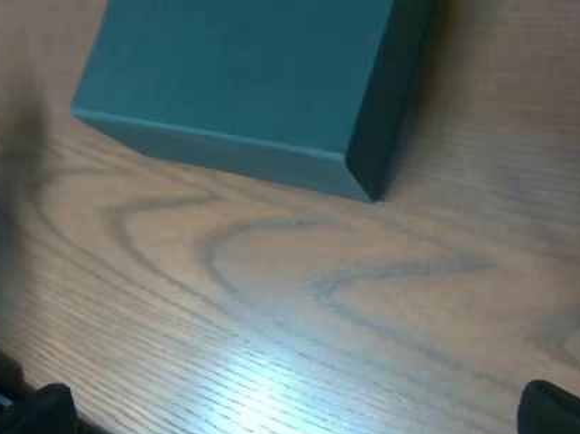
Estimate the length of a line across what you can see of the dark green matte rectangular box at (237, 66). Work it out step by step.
Real size ≈ 20.6 cm
Opposite edges: (98, 37), (406, 102)
Size in pixels = √((406 − 98)² + (102 − 37)²) = 315 px
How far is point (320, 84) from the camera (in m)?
0.234
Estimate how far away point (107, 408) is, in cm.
35.5
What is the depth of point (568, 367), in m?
0.248
